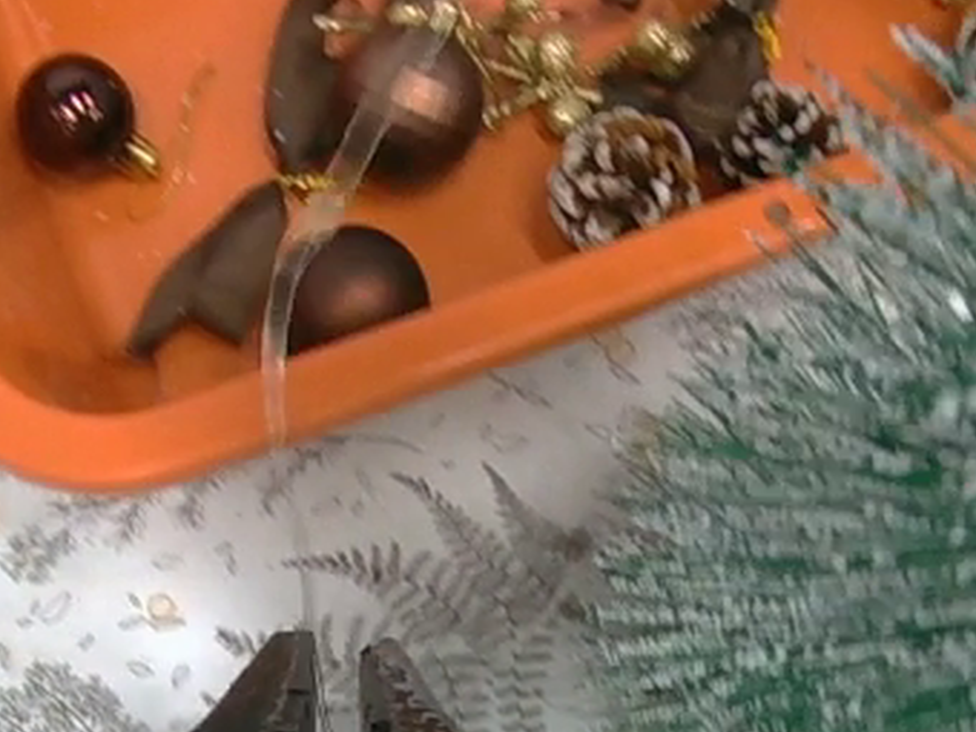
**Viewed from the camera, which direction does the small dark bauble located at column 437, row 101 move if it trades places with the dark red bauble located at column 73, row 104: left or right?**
left

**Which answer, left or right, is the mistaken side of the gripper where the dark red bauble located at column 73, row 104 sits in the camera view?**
right

